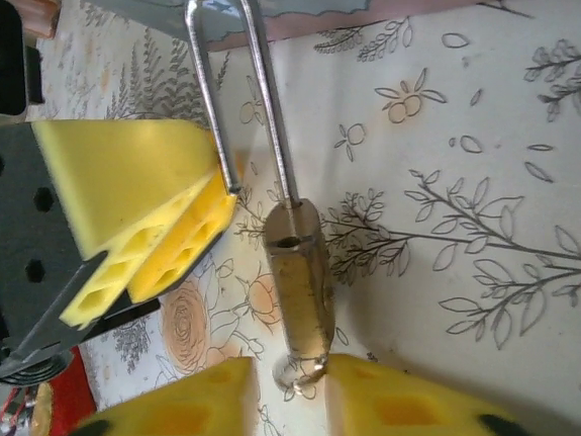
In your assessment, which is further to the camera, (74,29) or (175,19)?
(74,29)

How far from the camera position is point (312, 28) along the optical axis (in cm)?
11.5

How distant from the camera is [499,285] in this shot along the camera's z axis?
0.246ft

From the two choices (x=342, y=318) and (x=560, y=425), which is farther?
(x=342, y=318)

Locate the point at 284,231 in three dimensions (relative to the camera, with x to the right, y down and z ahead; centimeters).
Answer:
(-0.1, 0.3, 8.6)

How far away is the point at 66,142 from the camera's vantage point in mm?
90

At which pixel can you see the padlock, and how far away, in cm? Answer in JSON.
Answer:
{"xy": [301, 285], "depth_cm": 8.4}

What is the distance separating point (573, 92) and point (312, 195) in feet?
0.211

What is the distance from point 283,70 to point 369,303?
3.10 inches

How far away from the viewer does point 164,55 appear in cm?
20.0

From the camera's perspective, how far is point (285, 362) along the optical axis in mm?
117

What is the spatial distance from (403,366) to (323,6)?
0.089 metres

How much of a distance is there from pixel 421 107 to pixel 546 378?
0.060 meters

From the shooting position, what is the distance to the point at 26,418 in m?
0.352

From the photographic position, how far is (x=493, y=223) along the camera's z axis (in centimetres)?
7.7

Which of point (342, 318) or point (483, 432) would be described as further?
point (342, 318)

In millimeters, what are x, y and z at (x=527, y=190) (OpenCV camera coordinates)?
(44, -5, 73)

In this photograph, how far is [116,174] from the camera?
0.093 meters

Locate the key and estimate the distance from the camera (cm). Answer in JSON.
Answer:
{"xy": [298, 374], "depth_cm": 11.3}
